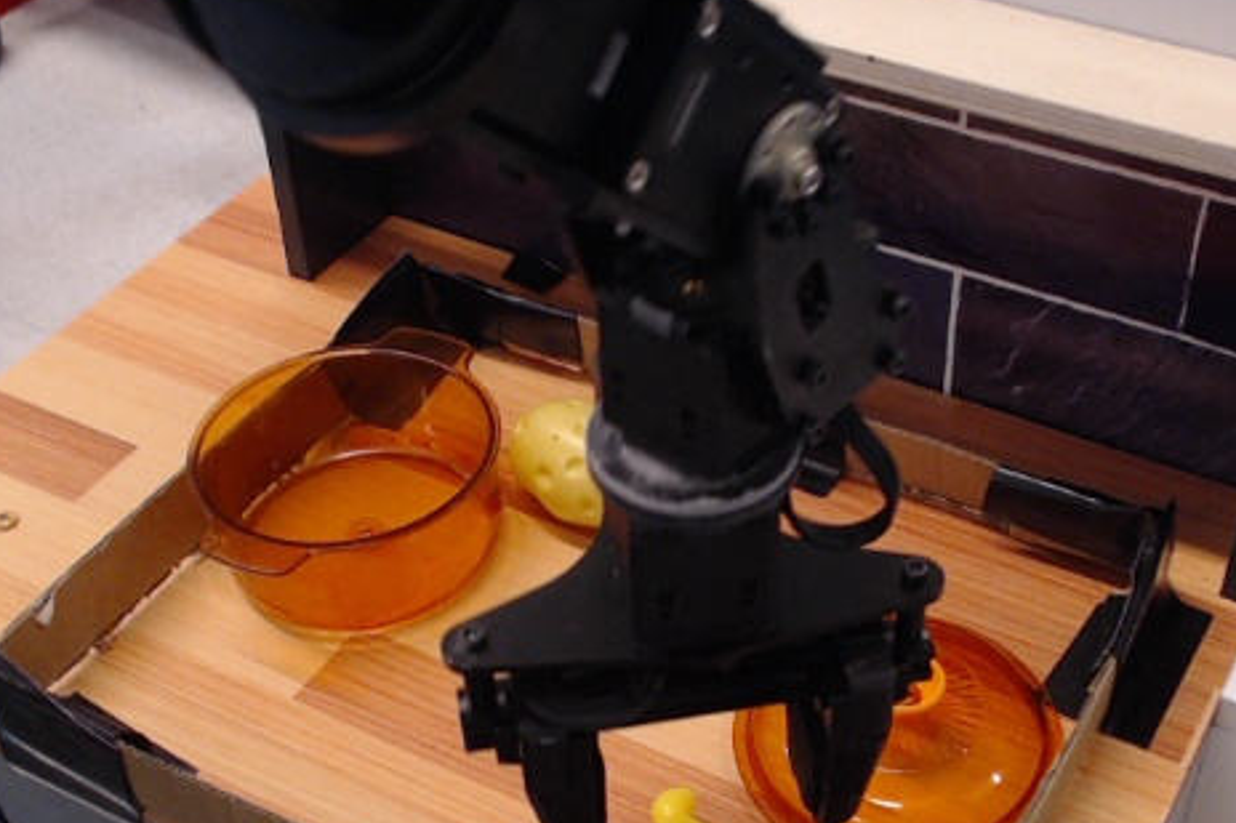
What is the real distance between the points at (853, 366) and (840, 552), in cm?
6.4
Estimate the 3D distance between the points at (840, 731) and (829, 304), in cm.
10.9
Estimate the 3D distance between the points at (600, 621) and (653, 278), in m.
0.080
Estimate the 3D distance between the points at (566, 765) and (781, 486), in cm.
8.2
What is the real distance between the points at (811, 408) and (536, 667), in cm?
8.0
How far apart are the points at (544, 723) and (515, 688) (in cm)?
0.9
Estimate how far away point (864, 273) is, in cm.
27.3
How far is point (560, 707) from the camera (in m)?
0.329
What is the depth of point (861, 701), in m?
0.341
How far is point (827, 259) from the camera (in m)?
0.260
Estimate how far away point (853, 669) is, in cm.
33.8
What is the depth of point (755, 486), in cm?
28.8
